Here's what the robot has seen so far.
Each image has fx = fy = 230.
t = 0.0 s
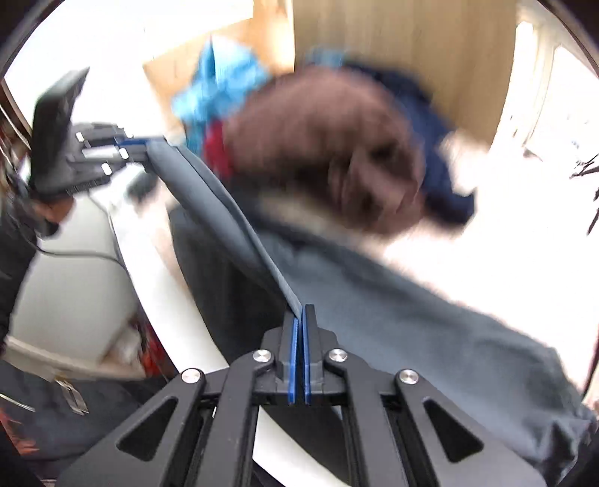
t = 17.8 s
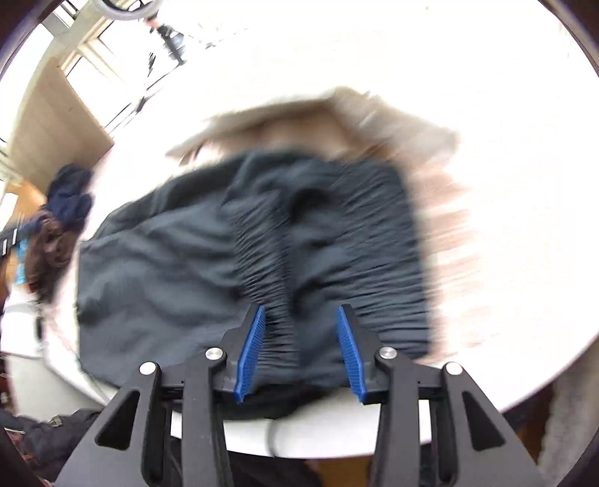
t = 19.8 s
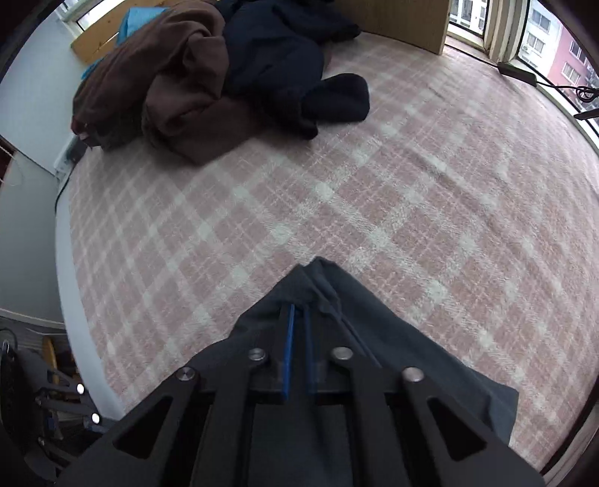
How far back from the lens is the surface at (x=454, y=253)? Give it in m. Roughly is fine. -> Somewhere near 0.14 m.
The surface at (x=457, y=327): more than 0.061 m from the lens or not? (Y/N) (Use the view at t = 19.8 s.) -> Y
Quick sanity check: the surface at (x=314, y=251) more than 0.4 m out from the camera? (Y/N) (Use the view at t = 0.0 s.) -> N
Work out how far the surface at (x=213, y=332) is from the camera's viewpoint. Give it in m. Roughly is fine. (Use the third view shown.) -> Depth: 0.16 m.
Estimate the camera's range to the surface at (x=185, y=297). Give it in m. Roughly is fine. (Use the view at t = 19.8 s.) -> Somewhere near 0.17 m.
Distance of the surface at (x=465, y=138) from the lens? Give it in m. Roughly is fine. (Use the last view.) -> About 0.16 m.
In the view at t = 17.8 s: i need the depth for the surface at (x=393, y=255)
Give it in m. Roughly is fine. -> 0.14 m, roughly.
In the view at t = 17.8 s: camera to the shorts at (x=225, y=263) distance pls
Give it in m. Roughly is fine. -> About 0.18 m.
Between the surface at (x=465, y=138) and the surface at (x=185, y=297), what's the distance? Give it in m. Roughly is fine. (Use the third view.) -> Around 0.29 m.
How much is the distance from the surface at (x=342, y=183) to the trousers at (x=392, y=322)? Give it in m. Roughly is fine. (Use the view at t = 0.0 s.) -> Close to 0.16 m.
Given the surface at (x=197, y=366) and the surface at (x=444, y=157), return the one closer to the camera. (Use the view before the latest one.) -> The surface at (x=197, y=366).
